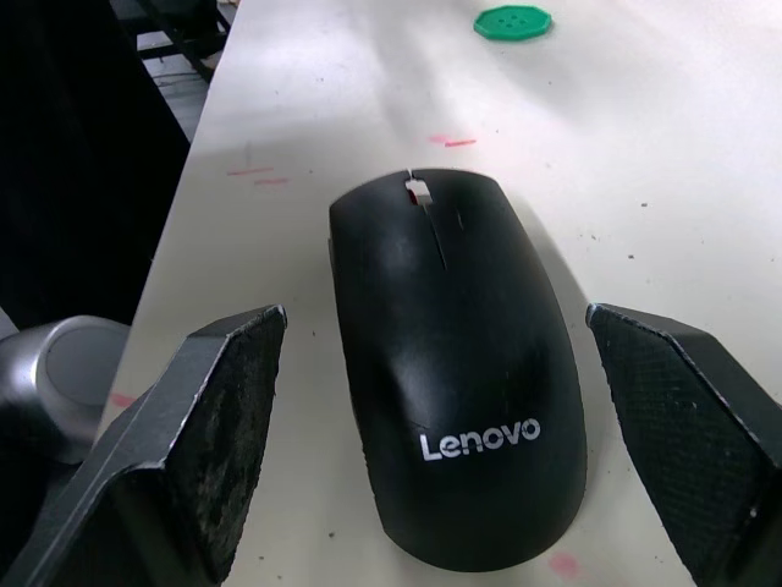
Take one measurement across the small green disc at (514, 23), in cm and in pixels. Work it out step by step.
Real size ≈ 4.5 cm
Edge pixels: (474, 23), (550, 23)
Size in pixels = 550 - 474 = 76 px
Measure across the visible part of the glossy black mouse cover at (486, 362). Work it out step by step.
Real size ≈ 5.6 cm
Edge pixels: (351, 390), (569, 346)
Size in pixels = sqrt((569 - 351)^2 + (390 - 346)^2) = 222 px
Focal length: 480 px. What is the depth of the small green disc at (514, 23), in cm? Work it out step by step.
Distance from the camera = focal length * real size / size in pixels = 480 * 4.5 / 76 = 28.4 cm
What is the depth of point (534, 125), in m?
0.220
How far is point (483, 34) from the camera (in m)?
0.287
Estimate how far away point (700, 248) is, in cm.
16.0
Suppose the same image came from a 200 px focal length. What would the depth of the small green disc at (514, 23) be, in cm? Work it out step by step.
Distance from the camera = focal length * real size / size in pixels = 200 * 4.5 / 76 = 11.8 cm
